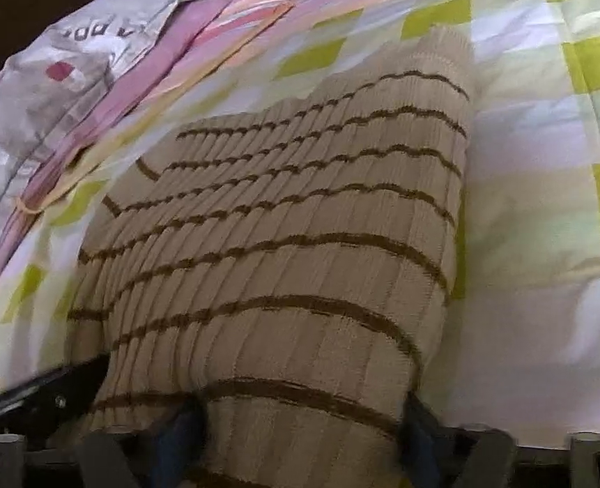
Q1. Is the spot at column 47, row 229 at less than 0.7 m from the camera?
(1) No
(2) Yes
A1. 2

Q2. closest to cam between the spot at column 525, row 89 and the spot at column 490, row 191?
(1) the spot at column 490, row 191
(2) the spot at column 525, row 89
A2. 1

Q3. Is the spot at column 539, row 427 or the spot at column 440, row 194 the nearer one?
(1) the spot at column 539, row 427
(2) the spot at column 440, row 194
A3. 1

